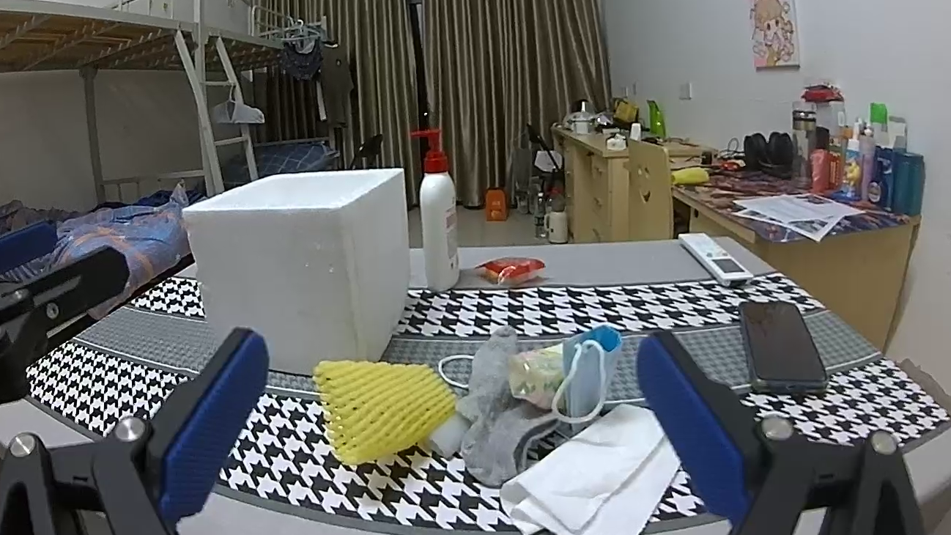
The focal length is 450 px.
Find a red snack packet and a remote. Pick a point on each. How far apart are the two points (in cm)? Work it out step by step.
Red snack packet: at (509, 272), depth ≈ 55.8 cm
Remote: at (721, 265), depth ≈ 51.5 cm
Difference across the image ≈ 28.4 cm
Depth difference = 55.8 - 51.5 = 4.3 cm
Total distance = sqrt(difference across the image^2 + depth difference^2) = sqrt(28.4^2 + 4.3^2) = 28.7 cm
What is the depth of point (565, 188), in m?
3.251
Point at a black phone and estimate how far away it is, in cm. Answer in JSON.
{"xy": [782, 351], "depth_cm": 31.5}
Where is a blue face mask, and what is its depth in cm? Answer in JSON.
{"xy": [590, 354], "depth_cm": 25.8}
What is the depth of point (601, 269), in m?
0.593
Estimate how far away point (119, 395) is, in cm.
31.8
